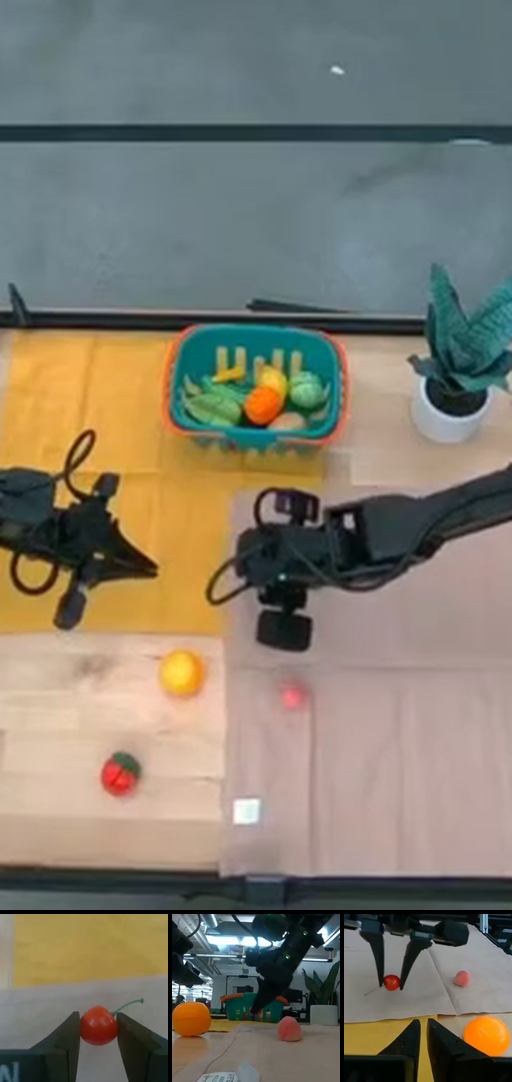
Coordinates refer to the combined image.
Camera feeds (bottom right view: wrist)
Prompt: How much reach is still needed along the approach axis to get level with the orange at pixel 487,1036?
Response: 2.2 inches.

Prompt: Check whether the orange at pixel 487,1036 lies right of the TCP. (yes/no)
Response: Yes.

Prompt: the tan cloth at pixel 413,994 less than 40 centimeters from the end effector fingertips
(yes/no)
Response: Yes.

